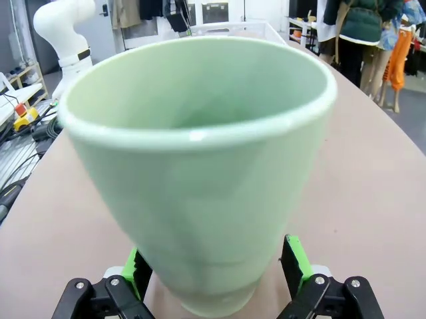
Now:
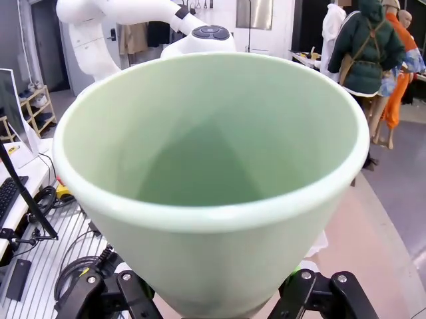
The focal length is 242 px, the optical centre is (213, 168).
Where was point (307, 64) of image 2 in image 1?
[304, 26]
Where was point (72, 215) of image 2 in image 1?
[25, 146]
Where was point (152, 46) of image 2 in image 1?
[145, 19]
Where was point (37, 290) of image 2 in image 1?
out of view
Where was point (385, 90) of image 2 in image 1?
[386, 42]
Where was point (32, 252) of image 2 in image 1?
out of view
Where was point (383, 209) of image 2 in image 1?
hidden
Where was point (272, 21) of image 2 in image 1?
out of view
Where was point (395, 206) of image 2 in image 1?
hidden
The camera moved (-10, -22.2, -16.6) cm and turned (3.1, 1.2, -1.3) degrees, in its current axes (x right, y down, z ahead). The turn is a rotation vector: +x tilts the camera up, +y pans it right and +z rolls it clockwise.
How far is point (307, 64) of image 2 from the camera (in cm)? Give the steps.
Same point in image 1: (304, 26)
Lens distortion: too large to triangulate
Depth by eye ≈ 251.5 cm
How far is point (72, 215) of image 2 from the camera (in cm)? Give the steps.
Same point in image 1: (25, 146)
Lens distortion: too large to triangulate
Depth by eye ≈ 75.1 cm
